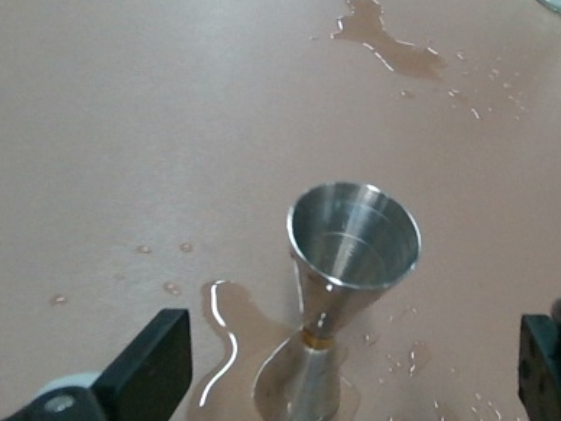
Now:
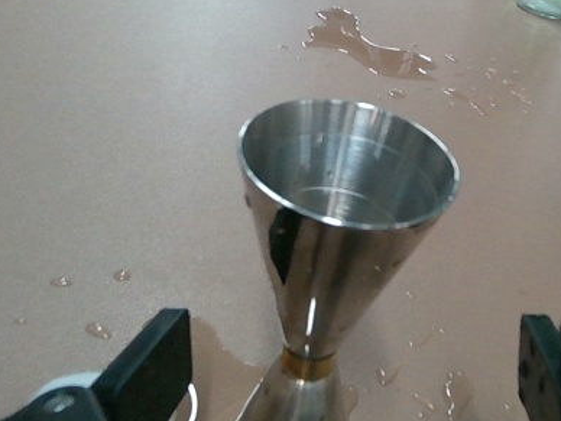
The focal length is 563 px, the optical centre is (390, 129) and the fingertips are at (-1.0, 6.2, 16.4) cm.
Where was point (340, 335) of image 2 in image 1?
[339, 329]
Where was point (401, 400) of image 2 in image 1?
[378, 358]
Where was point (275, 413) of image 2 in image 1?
[294, 366]
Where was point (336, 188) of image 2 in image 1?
[347, 234]
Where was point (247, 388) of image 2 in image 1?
[275, 341]
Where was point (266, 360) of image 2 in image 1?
[289, 323]
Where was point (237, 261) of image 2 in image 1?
[268, 240]
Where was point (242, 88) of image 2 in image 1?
[276, 81]
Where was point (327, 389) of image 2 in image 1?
[328, 354]
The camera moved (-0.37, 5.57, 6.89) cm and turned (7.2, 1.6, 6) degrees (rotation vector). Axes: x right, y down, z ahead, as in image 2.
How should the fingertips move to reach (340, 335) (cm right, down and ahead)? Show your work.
Match in image 1: (339, 329)
Lens distortion: small
Without the rotation = (339, 329) rotated by (-7.2, -1.6, -6) degrees = (346, 419)
Disparity in y = 419 − 335 = 84 px
Pixels from centre = 419 − 129 = 290 px
Depth = (focal length × move down − pixels from centre × move ahead) / disparity = (563 × 5.57 − 290 × 6.89) / 84 = (3135.91 − 1998.1) / 84 = 1137.81 / 84 = 13.5 cm
Right of the camera = (x − centre x) × depth / focal length = (340 − 390) × 13.5 / 563 = -1.2 cm
Down from the camera = (y − centre y) × depth / focal length = (335 − 129) × 13.5 / 563 = 4.9 cm
From the fingertips = (right, down, depth) − fingertips = (-1.2, 4.9, 13.5) − (-1.0, 6.2, 16.4) = (-0.2, -1.3, -2.9) cm
Between the fingers? maybe
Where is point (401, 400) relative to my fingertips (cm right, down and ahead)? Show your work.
Match in image 1: (378, 358)
Lens distortion: small
Without the rotation = (378, 358) rotated by (-7.2, -1.6, -6) degrees = (390, 446)
Disparity in y = 446 − 400 = 46 px
Pixels from centre = 446 − 129 = 317 px
Depth = (focal length × move down − pixels from centre × move ahead) / disparity = (563 × 5.57 − 317 × 6.89) / 46 = (3135.91 − 2184.13) / 46 = 951.78 / 46 = 20.7 cm
Right of the camera = (x − centre x) × depth / focal length = (401 − 390) × 20.7 / 563 = 0.4 cm
Down from the camera = (y − centre y) × depth / focal length = (400 − 129) × 20.7 / 563 = 10.0 cm
From the fingertips = (right, down, depth) − fingertips = (0.4, 10.0, 20.7) − (-1.0, 6.2, 16.4) = (1.4, 3.8, 4.3) cm
Between the fingers? no
